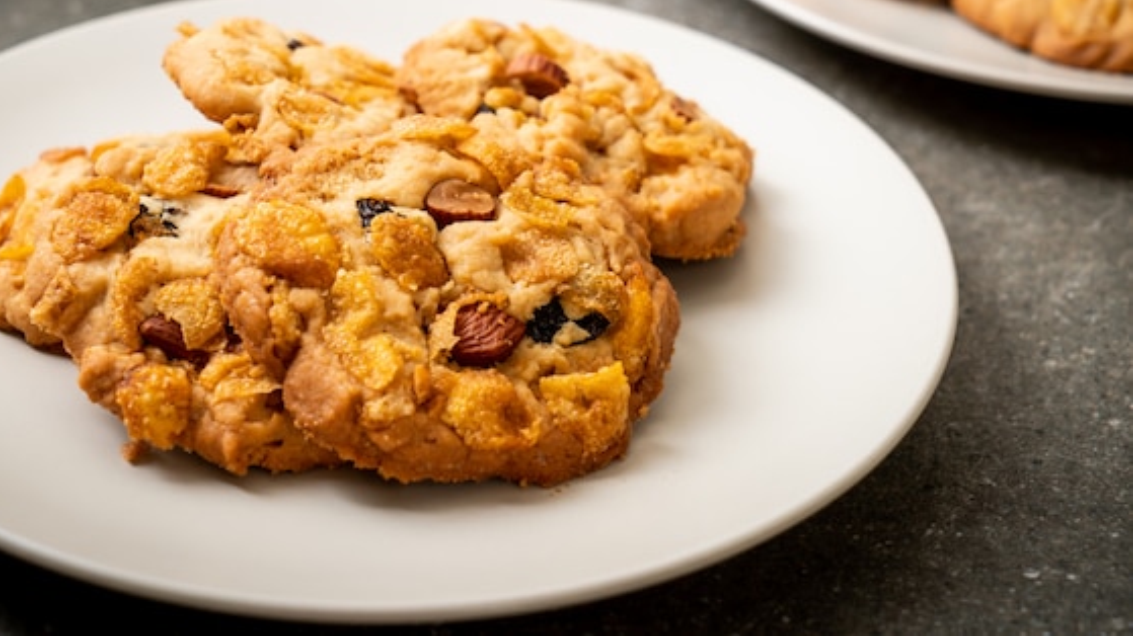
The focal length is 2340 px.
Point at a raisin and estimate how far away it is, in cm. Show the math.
Pixel: (558, 321)
Edge pixels: (525, 323), (607, 325)
Apparent span = √((607 − 525)² + (325 − 323)²) = 82 px
Actual span ≈ 1.3 cm
Depth = focal length × actual span ÷ apparent span = 2340 × 1.3 ÷ 82 = 37.1 cm
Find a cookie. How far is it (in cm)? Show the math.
Pixel: (450, 306)
Edge pixels: (223, 229), (661, 379)
Apparent span = √((661 − 223)² + (379 − 229)²) = 463 px
Actual span ≈ 7.3 cm
Depth = focal length × actual span ÷ apparent span = 2340 × 7.3 ÷ 463 = 36.9 cm
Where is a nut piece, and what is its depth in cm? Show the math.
Pixel: (485, 335)
Edge pixels: (450, 349), (523, 323)
Apparent span = √((523 − 450)² + (349 − 323)²) = 77 px
Actual span ≈ 1.2 cm
Depth = focal length × actual span ÷ apparent span = 2340 × 1.2 ÷ 77 = 36.5 cm
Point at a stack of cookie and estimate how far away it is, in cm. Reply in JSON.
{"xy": [375, 256], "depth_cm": 37.1}
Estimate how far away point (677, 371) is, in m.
0.392
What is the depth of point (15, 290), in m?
0.385
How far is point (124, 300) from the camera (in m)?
0.370
